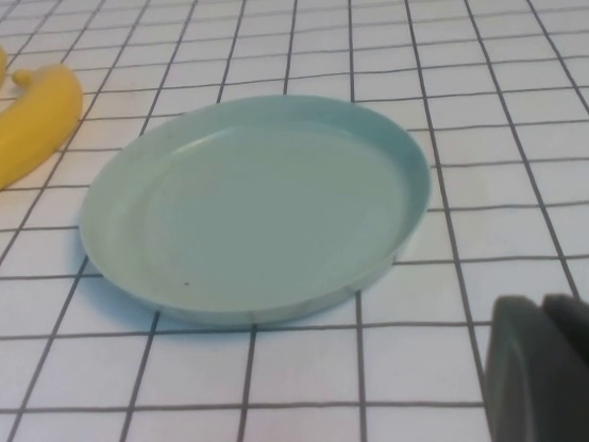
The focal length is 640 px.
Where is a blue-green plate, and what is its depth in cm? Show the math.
Location: (253, 210)
Opposite edges: (82, 240), (429, 182)
Size in pixels = √((429 - 82)² + (240 - 182)²) = 352 px
True size ≈ 18.6 cm
Depth = focal length × true size / size in pixels = 640 × 18.6 / 352 = 33.8 cm
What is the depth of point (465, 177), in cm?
37.3
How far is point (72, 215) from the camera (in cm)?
38.4
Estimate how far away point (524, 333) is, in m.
0.101
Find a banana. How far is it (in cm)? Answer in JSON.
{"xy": [22, 136], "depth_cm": 40.8}
